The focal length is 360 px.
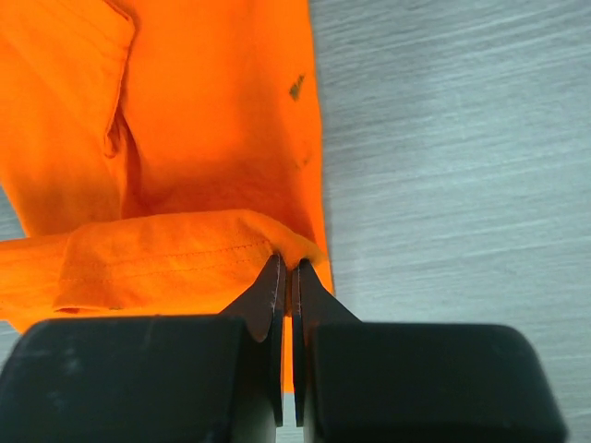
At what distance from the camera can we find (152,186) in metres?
0.204

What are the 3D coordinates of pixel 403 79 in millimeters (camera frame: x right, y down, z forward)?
(52, -69, 175)

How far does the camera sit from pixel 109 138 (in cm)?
18.7

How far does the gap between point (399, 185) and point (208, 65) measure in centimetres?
11.6

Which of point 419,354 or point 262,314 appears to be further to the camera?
point 262,314

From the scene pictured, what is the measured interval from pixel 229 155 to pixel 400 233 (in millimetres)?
105

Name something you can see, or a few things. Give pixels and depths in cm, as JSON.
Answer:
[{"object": "hemmed orange cloth", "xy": [175, 264], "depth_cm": 15.2}]

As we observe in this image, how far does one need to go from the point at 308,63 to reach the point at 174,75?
2.64 inches

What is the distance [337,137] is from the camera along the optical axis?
0.190 m

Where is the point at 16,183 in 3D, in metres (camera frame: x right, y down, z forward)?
(-0.168, -0.023, 0.215)

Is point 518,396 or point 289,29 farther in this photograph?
point 289,29

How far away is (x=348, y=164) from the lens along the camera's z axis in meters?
0.195

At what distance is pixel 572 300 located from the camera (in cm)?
21.2

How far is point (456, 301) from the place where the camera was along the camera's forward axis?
0.221m

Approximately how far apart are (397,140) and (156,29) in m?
0.130

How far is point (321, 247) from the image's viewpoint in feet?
0.676

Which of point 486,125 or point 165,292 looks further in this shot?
point 486,125

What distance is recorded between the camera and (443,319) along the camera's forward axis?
0.227 metres
